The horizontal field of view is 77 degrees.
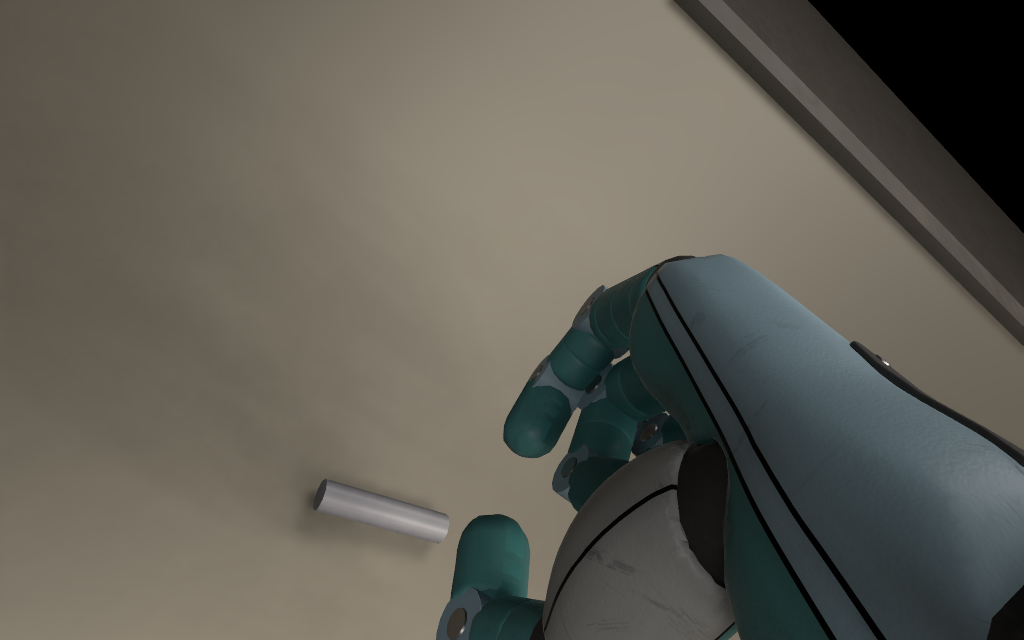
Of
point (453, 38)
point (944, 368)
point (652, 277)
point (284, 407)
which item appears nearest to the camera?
point (652, 277)

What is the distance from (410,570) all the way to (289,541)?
0.04 metres

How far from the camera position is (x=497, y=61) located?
360mm

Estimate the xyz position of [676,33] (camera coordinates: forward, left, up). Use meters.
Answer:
(0.515, -0.131, 0.229)

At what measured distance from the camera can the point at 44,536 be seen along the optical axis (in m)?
0.16

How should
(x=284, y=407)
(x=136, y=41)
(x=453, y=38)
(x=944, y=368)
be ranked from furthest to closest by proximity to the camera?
1. (x=944, y=368)
2. (x=453, y=38)
3. (x=136, y=41)
4. (x=284, y=407)

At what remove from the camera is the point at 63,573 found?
163mm

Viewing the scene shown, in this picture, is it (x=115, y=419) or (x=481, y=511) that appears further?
(x=481, y=511)

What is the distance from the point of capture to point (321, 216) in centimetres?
25.1

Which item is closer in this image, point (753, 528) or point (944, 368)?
point (753, 528)

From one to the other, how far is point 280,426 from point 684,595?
153 mm

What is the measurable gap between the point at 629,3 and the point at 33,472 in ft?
1.56

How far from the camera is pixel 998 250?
386.5 cm

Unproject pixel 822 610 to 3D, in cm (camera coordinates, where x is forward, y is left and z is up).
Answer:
(7.0, -3.4, -3.1)

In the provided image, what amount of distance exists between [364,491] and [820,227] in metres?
0.45

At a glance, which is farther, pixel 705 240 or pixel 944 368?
pixel 944 368

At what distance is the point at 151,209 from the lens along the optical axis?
0.21m

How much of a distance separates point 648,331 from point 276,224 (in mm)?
164

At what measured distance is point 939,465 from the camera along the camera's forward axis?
0.237ft

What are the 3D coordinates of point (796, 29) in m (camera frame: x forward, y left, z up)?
(3.396, -1.500, 1.532)

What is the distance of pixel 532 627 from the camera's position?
0.12 m

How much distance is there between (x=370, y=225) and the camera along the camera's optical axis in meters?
0.26

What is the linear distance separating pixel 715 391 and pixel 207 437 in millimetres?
158
